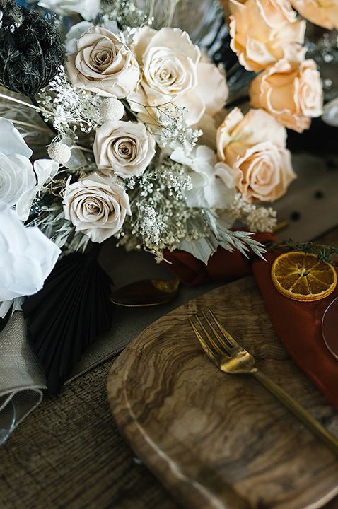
Question: Before I do anything, I need to know how wide the peach rose located at (256, 154) is.
Answer: Approximately 5.3cm.

Question: How wide is the cream rose located at (177, 74) where the fingers would close on it?
Answer: About 8.7cm across.

Question: How long is the peach rose located at (256, 154), as best you can tell?
Answer: I'd put the peach rose located at (256, 154) at 8.5cm.

Question: How far do you reckon the peach rose located at (256, 154) is from the fork tine located at (224, 331)?
Answer: About 16.7cm apart.

